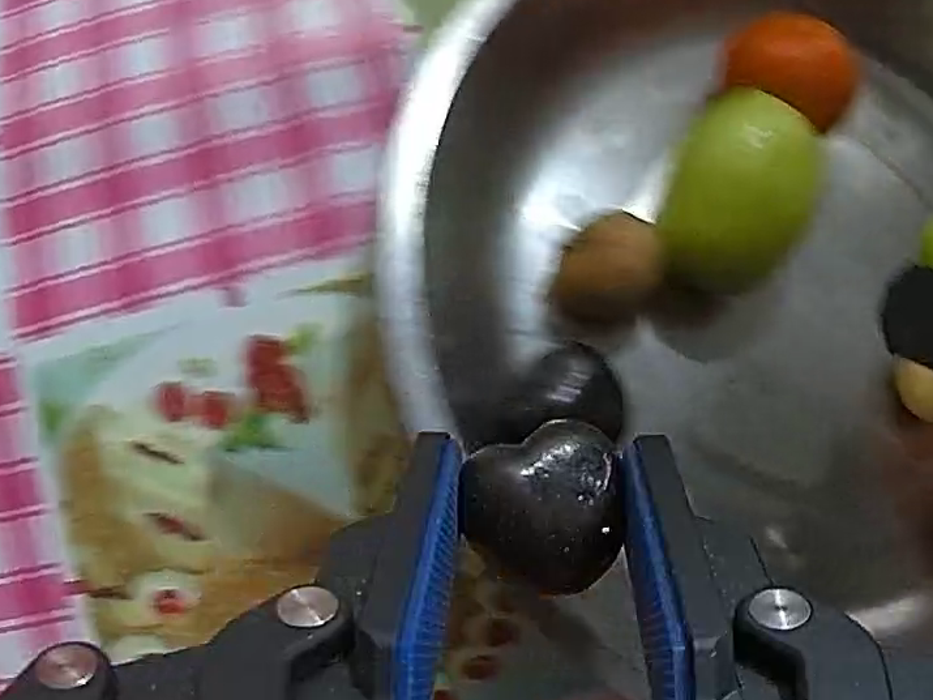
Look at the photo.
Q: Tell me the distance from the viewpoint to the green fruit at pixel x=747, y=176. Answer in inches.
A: 7.2 in
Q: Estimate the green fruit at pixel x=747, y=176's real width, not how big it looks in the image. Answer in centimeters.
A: 3.6 cm
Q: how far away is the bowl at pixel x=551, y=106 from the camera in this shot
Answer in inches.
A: 8.6 in
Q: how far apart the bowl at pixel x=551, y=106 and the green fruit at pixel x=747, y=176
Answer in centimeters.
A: 6.1 cm
